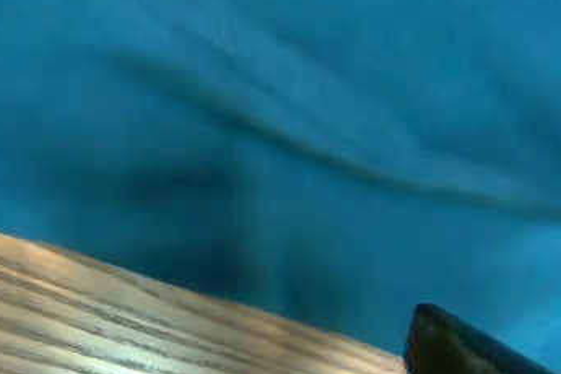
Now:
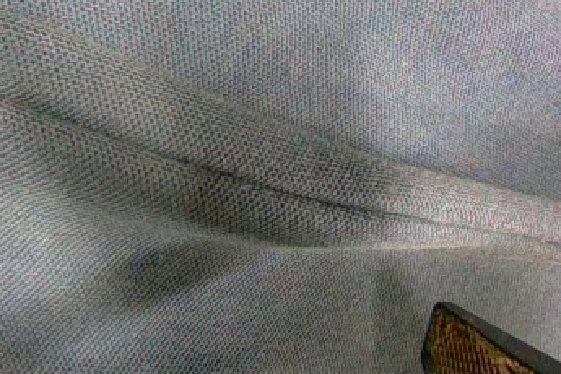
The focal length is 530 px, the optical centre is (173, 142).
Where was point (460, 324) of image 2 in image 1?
on the gripper
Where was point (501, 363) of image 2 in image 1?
on the gripper
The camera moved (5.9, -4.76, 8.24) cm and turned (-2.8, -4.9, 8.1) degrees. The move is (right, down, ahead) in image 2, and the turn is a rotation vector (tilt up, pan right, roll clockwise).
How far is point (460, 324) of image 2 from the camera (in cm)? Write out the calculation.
Same point in image 1: it moves with the camera, so can't triangulate
Depth by eye ≈ 8.5 cm
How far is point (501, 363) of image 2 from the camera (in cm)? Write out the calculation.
Same point in image 1: it moves with the camera, so can't triangulate
Depth by eye ≈ 7.4 cm
